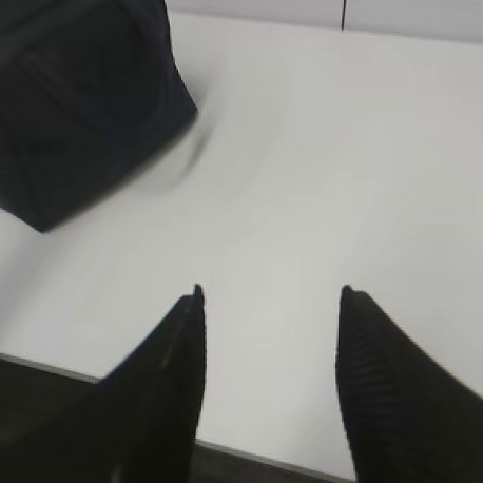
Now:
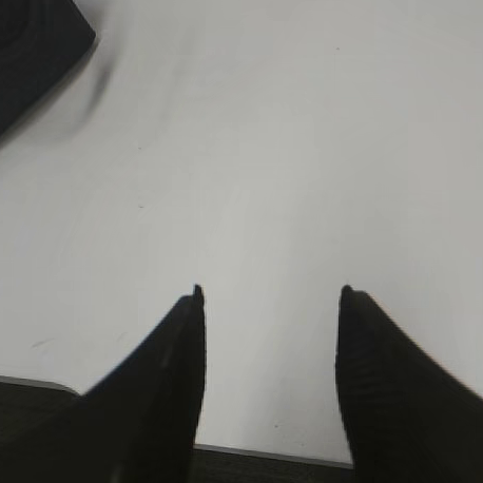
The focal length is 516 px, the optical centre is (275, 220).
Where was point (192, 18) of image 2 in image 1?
[277, 101]
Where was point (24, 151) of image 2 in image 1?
[132, 200]
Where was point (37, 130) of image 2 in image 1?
[143, 184]
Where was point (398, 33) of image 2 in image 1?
[455, 127]
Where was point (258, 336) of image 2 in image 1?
[308, 376]
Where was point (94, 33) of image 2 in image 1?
[196, 107]
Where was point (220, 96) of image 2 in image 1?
[295, 168]
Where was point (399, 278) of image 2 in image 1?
[436, 342]
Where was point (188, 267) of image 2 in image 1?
[254, 309]
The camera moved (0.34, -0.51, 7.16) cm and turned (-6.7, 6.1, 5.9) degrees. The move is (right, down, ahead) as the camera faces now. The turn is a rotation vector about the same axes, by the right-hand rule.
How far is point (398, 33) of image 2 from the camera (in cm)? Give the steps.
Match in image 1: (455, 127)
Lens distortion: small
Corrected for the turn = (455, 127) rotated by (6.7, -6.1, -5.9) degrees = (386, 51)
Disparity in y = 51 − 33 = 18 px
Pixels from centre = 51 − 220 = -169 px
Depth = (focal length × move down − pixels from centre × move ahead) ÷ disparity = (516 × (-0.51) − (-169) × 7.16) ÷ 18 = (-263.16 − (-1210.04)) ÷ 18 = 946.88 ÷ 18 = 52.6 cm
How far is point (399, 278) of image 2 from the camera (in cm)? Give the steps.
Match in image 1: (436, 342)
Lens distortion: small
Corrected for the turn = (436, 342) rotated by (6.7, -6.1, -5.9) degrees = (383, 264)
Disparity in x = 383 − 399 = -16 px
Pixels from centre = 383 − 275 = 108 px
Depth = (focal length × move right − pixels from centre × move ahead) ÷ disparity = (516 × 0.34 − 108 × 7.16) ÷ (-16) = (175.44 − 773.28) ÷ (-16) = -597.84 ÷ (-16) = 37.4 cm
